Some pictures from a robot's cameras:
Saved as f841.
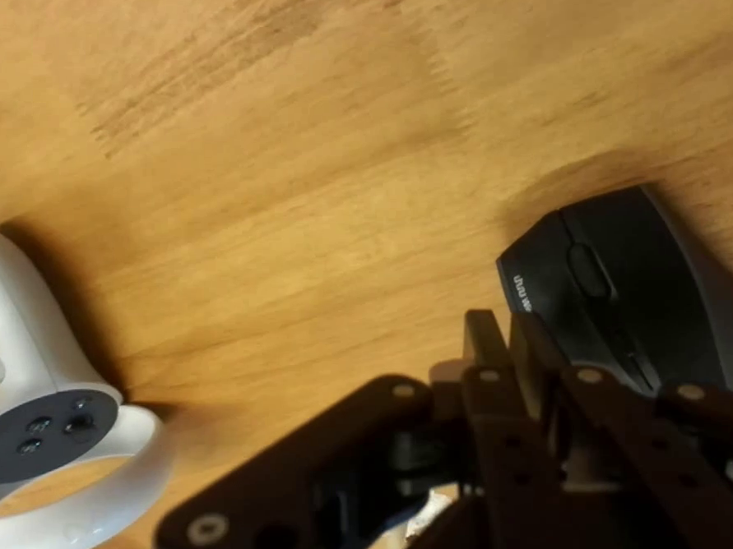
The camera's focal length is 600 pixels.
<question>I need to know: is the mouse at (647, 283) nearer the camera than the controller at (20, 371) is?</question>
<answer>yes</answer>
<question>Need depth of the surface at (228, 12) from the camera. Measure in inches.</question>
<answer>8.0 inches</answer>
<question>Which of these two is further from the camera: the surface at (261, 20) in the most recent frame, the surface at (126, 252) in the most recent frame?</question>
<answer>the surface at (126, 252) in the most recent frame</answer>
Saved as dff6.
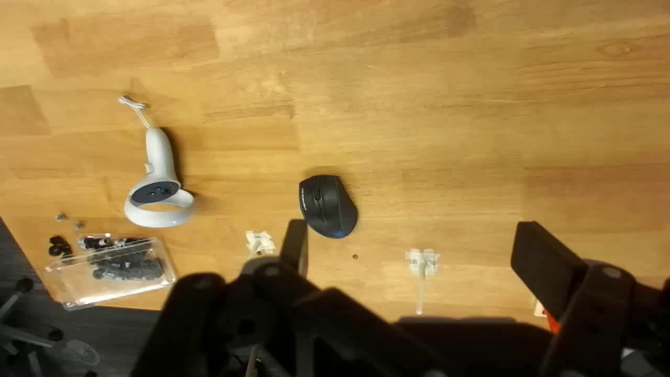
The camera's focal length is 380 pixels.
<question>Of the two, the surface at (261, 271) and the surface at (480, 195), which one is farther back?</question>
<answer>the surface at (480, 195)</answer>
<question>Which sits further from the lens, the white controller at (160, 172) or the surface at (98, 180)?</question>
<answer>the surface at (98, 180)</answer>
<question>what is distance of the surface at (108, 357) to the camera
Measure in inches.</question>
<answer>97.2 inches</answer>
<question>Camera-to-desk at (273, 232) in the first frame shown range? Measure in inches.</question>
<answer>9.4 inches</answer>
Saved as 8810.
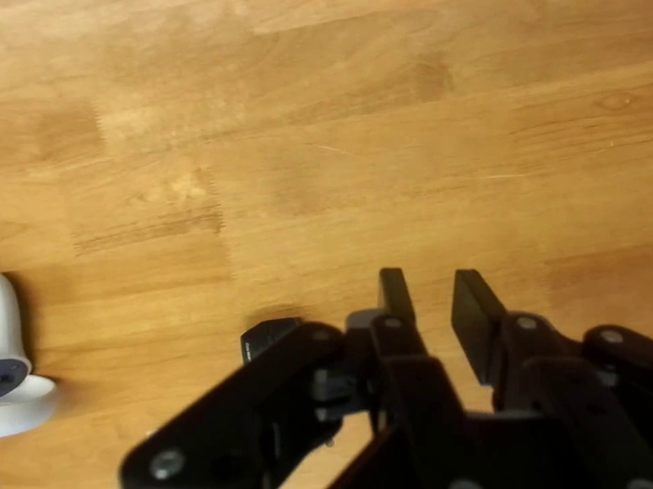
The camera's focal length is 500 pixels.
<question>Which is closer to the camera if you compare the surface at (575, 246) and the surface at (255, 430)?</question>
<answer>the surface at (255, 430)</answer>
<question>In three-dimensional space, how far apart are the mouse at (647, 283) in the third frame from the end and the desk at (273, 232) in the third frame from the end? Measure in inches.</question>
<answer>5.4 inches</answer>
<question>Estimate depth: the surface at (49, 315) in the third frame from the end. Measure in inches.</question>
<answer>10.4 inches</answer>
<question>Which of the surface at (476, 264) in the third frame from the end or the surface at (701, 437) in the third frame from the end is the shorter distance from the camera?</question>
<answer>the surface at (701, 437) in the third frame from the end</answer>
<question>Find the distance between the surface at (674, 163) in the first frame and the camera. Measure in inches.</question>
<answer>7.4 inches</answer>
